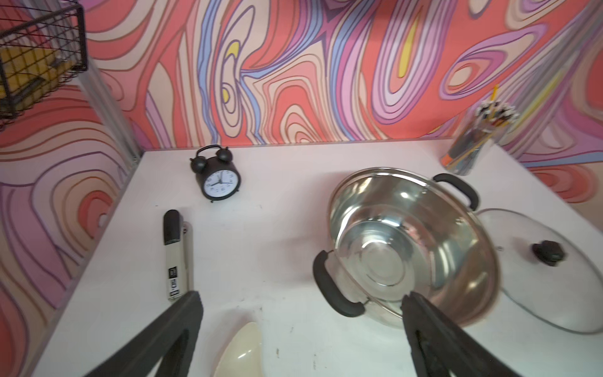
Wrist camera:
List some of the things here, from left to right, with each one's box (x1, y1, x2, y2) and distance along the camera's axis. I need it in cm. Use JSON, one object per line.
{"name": "black alarm clock", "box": [190, 145, 241, 202], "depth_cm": 45.1}
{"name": "white spoon", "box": [214, 322, 263, 377], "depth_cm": 30.9}
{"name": "stainless steel pot", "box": [313, 168, 500, 328], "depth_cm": 45.5}

